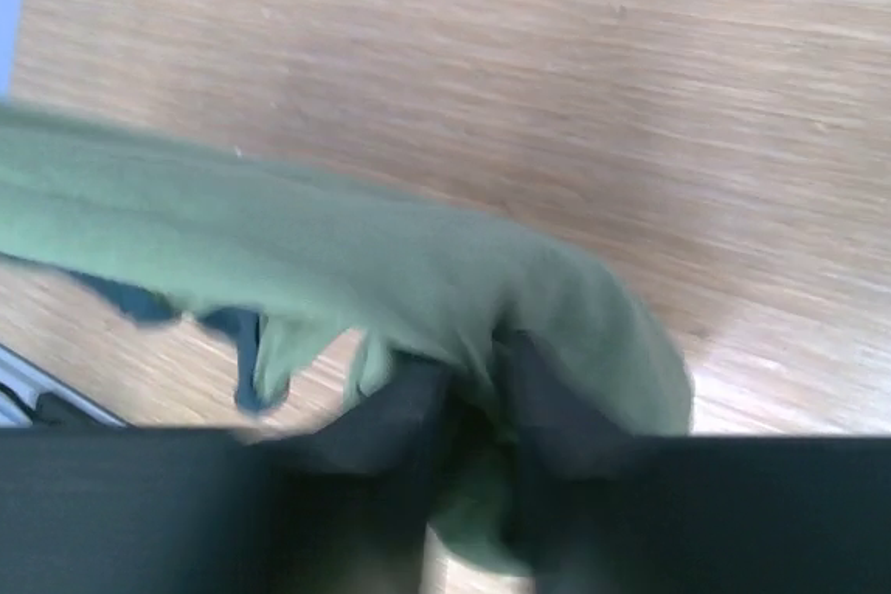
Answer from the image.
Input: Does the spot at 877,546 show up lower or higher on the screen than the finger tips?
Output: Lower
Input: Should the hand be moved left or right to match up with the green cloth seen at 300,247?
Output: Left
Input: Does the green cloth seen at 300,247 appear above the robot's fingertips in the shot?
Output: Yes
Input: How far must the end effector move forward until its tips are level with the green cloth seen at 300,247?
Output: 0.013 m
